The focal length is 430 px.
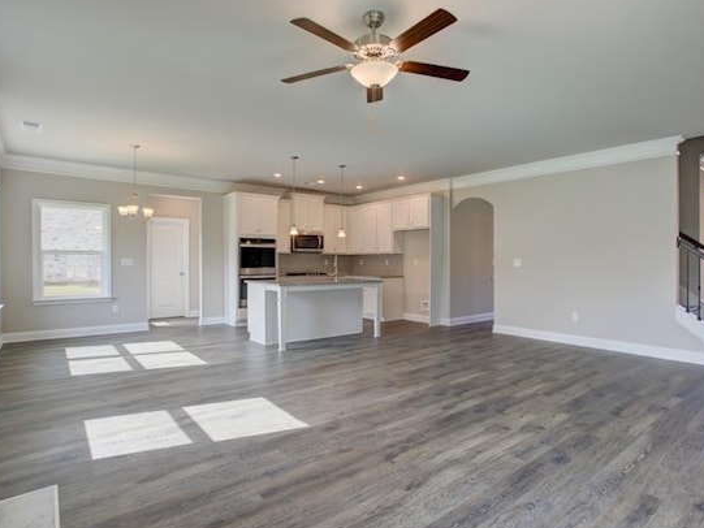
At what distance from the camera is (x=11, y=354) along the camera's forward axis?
18.0 ft

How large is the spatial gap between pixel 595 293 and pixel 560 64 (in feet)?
11.9

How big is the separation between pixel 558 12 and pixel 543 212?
421 cm

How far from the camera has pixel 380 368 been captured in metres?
4.72

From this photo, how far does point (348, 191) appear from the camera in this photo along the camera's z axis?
360 inches

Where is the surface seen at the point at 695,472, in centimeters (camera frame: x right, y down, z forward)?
(197, 120, 241)

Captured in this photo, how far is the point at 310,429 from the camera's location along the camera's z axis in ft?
10.1

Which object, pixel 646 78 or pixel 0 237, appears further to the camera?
pixel 0 237

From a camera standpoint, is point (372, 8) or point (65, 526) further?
point (372, 8)

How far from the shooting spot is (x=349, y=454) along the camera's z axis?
2695 millimetres

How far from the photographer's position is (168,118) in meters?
4.48

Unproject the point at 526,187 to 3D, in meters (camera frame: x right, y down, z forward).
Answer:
(2.69, -1.17, 6.53)

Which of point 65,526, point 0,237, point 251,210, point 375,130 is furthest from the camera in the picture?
point 251,210

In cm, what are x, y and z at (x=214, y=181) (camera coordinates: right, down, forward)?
(-249, -150, 788)

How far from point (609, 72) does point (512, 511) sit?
3.18 metres

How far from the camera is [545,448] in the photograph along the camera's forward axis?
2744 millimetres

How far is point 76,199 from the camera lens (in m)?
6.67

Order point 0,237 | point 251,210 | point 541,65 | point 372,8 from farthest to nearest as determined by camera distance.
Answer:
1. point 251,210
2. point 0,237
3. point 541,65
4. point 372,8

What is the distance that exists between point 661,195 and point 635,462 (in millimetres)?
3840

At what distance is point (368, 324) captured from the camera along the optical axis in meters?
7.90

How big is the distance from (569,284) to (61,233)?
7.50m

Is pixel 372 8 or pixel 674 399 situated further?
pixel 674 399

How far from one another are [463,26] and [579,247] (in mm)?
4238
